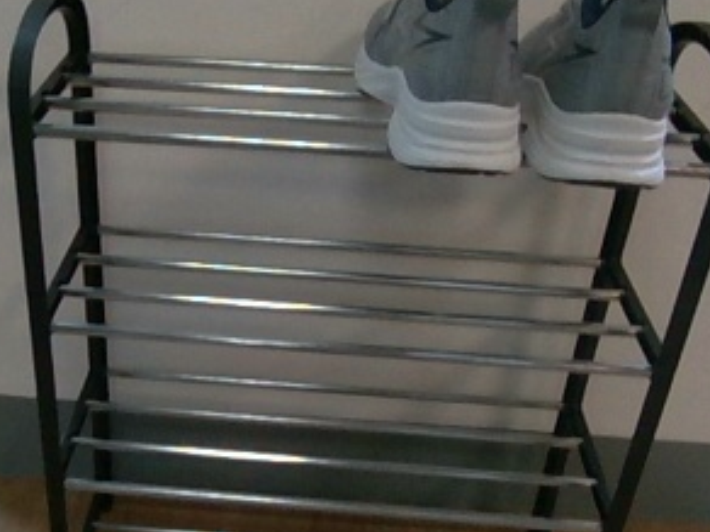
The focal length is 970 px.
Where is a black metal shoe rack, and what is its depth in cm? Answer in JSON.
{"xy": [322, 530], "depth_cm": 99.7}
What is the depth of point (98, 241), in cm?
88.6
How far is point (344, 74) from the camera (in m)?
0.75
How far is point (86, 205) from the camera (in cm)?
85.8
